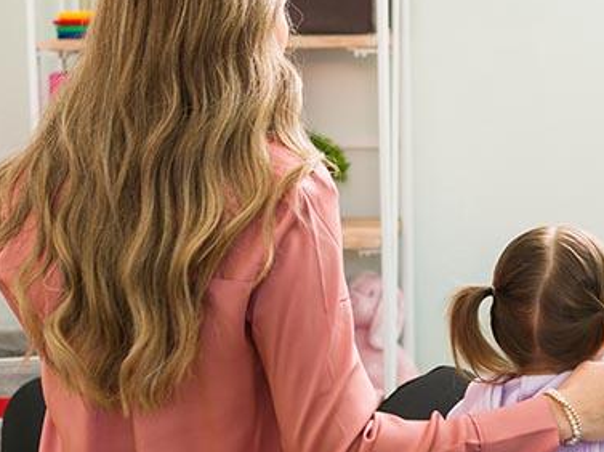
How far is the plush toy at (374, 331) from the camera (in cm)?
306.4
